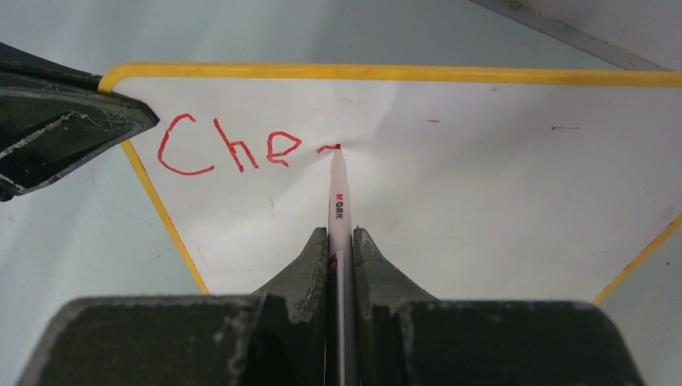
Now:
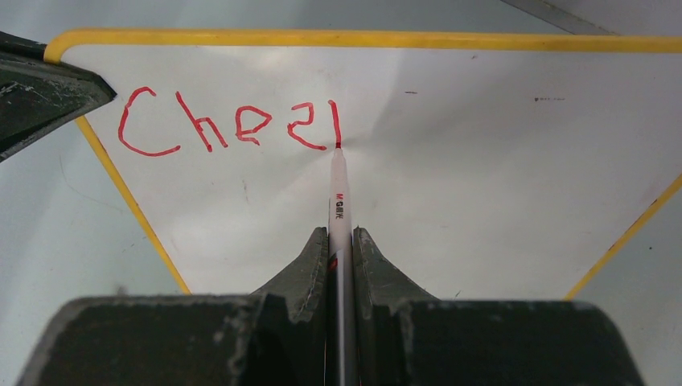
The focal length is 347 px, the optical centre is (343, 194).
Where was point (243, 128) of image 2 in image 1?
[274, 151]
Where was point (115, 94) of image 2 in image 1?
[158, 120]
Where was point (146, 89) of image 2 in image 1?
[187, 116]
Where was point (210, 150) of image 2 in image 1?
[241, 170]
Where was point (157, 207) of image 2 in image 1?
[188, 221]
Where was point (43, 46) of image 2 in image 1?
[98, 77]
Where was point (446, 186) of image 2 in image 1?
[465, 206]
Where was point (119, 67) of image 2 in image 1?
[164, 97]
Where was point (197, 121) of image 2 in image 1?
[231, 145]
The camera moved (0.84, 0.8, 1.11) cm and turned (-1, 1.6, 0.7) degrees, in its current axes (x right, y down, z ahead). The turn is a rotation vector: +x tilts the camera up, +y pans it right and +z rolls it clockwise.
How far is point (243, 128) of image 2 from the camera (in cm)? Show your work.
Same point in image 1: (274, 151)
Lens distortion: small
Without the rotation = (274, 151) rotated by (1, -1.6, -0.7) degrees = (263, 145)
Parallax in x = 263 - 243 = 20 px
Pixels from centre = 263 - 343 = -80 px
Depth = (focal length · move right - pixels from centre · move ahead) / parallax = (347 · 0.84 - (-80) · 1.11) / 20 = (291.48 - (-88.8)) / 20 = 380.28 / 20 = 19.0 cm
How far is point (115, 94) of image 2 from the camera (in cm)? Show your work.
Same point in image 1: (158, 120)
Lens distortion: small
Without the rotation = (158, 120) rotated by (1, -1.6, -0.7) degrees = (144, 115)
Parallax in x = 144 - 115 = 29 px
Pixels from centre = 144 - 343 = -199 px
Depth = (focal length · move right - pixels from centre · move ahead) / parallax = (347 · 0.84 - (-199) · 1.11) / 29 = (291.48 - (-220.89)) / 29 = 512.37 / 29 = 17.7 cm
